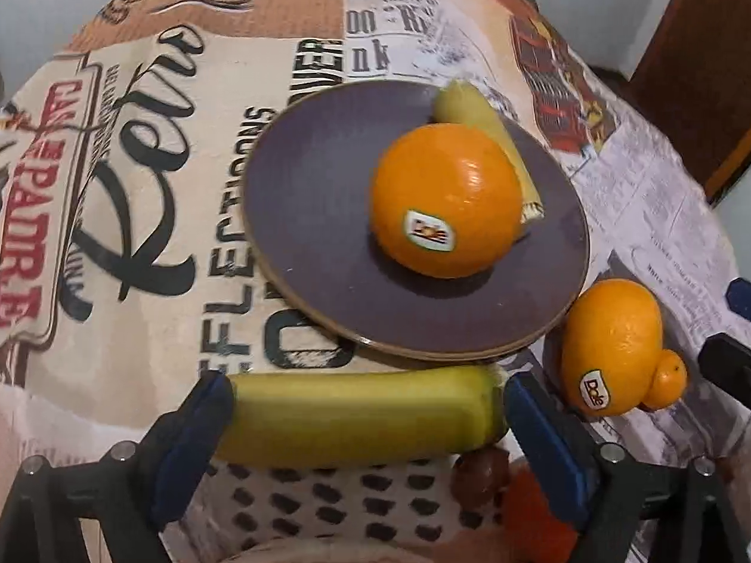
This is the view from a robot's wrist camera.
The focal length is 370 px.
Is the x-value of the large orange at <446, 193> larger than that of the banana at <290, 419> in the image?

yes

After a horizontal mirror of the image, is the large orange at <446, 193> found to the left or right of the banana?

left

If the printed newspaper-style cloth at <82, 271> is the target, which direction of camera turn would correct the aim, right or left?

left

